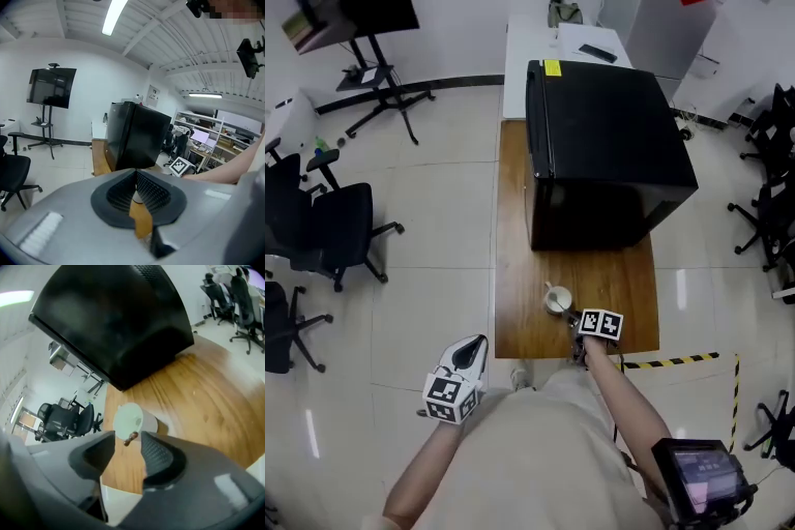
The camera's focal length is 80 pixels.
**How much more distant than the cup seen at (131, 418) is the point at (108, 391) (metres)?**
0.272

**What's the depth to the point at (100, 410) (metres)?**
1.718

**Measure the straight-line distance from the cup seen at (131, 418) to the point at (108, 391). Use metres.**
0.319

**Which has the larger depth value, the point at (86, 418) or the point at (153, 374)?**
point at (86, 418)

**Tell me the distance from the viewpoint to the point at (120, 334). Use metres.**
0.177

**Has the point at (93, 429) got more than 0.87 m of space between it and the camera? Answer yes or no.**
yes

